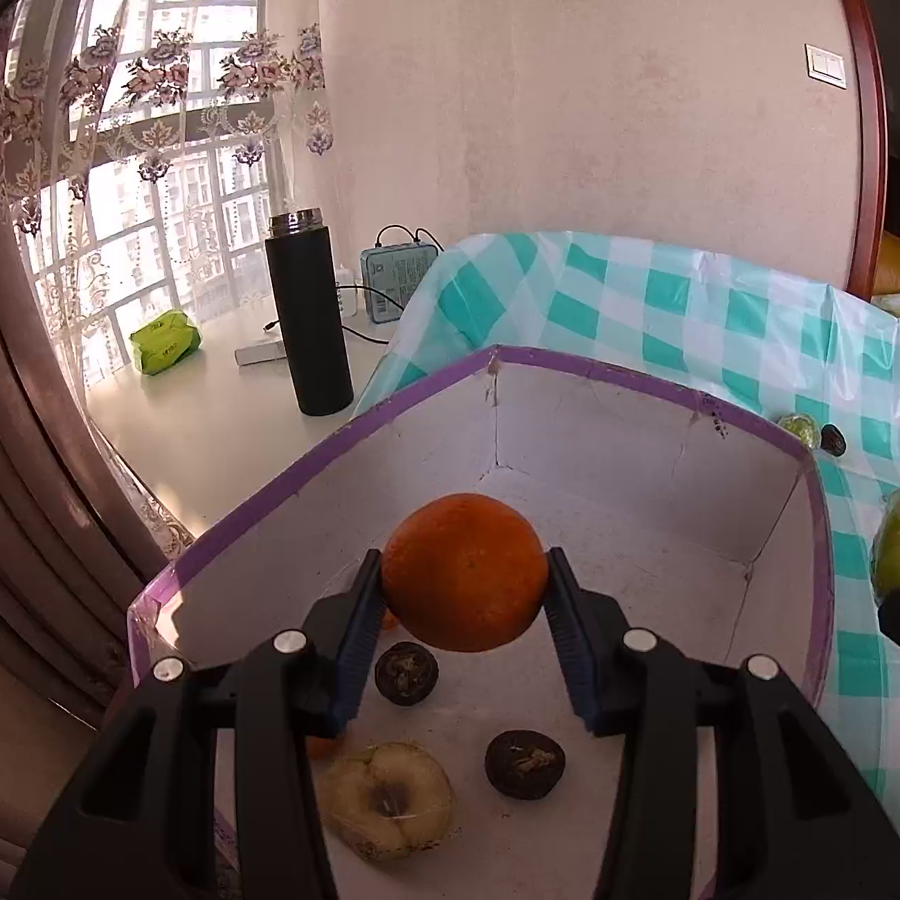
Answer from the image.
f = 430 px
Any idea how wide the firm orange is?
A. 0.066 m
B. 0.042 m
B
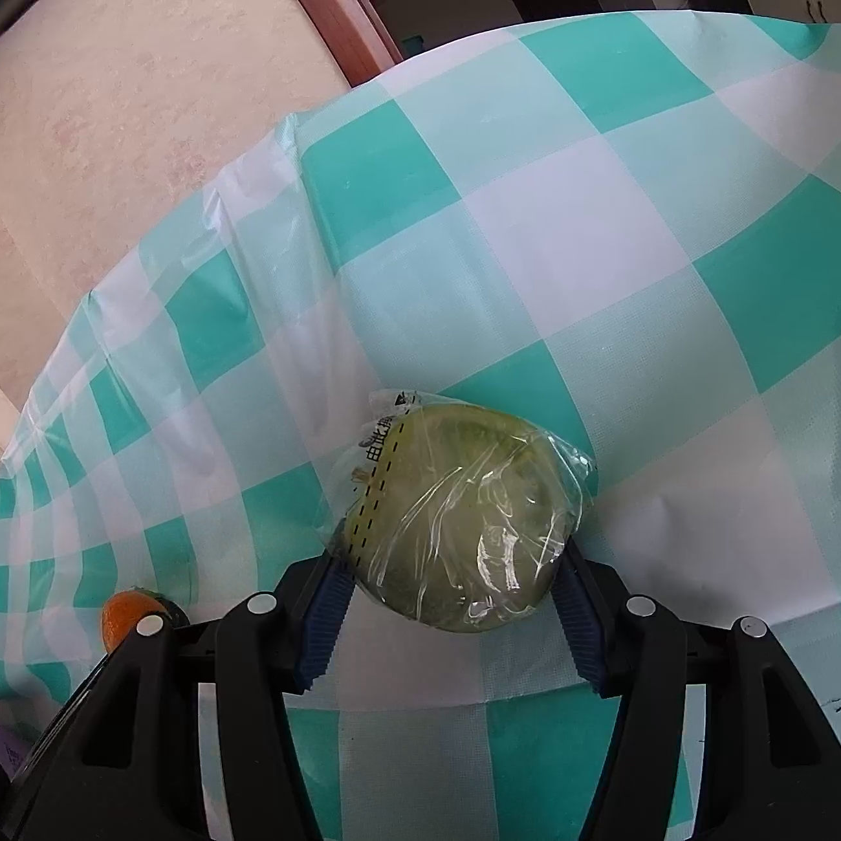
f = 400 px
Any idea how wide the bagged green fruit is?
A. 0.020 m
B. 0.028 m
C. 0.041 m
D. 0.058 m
D
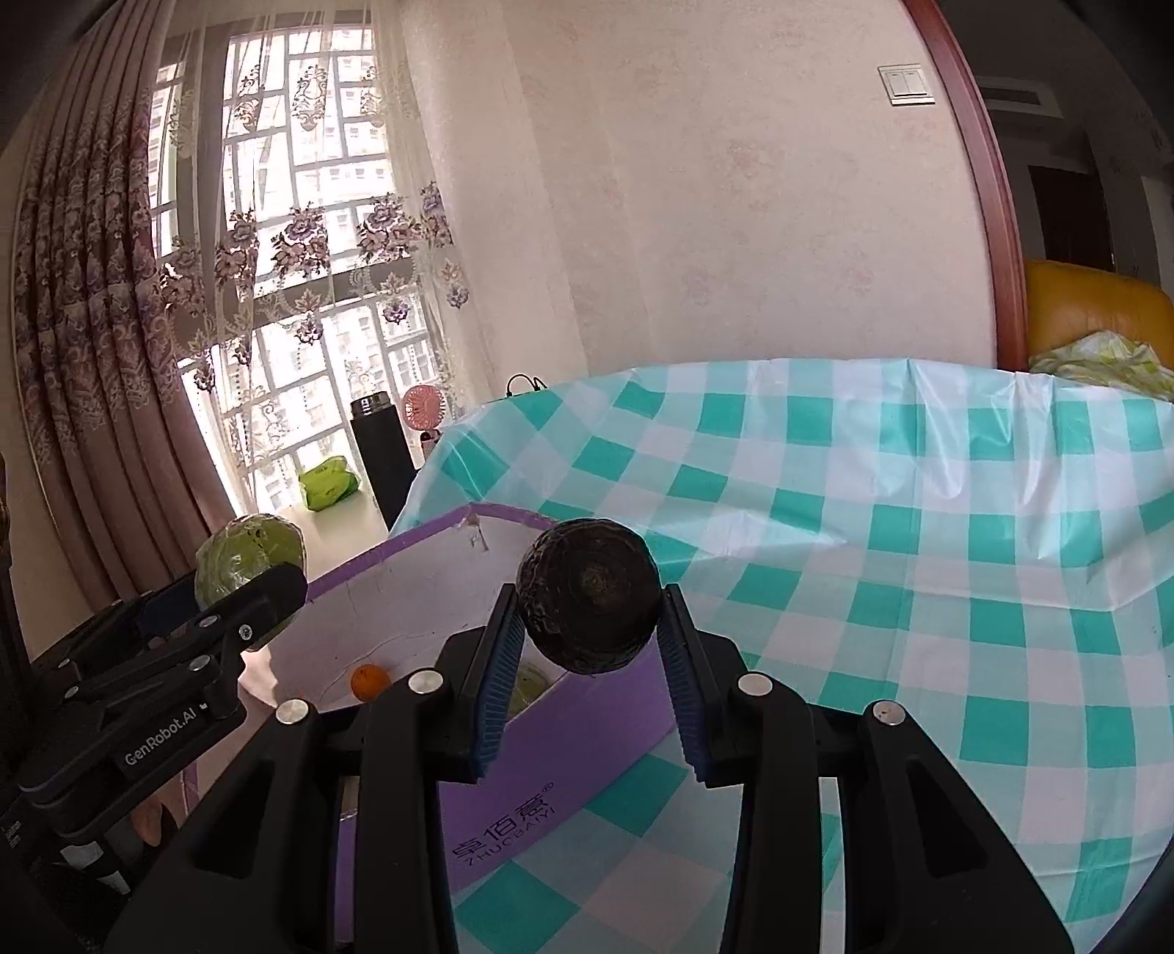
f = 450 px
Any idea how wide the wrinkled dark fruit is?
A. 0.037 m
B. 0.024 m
A
